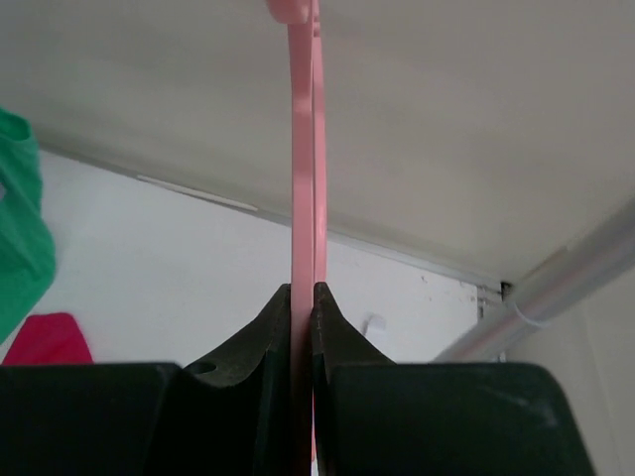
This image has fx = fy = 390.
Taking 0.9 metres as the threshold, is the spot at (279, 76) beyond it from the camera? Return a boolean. False
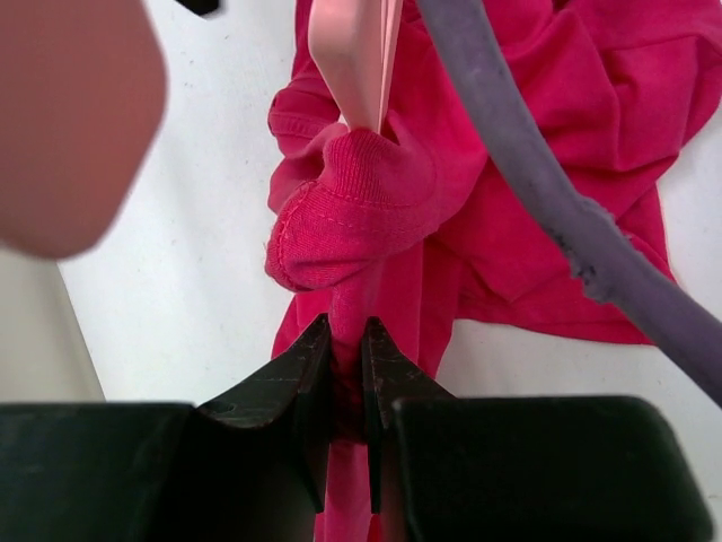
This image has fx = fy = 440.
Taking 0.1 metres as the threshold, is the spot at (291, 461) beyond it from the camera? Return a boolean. False
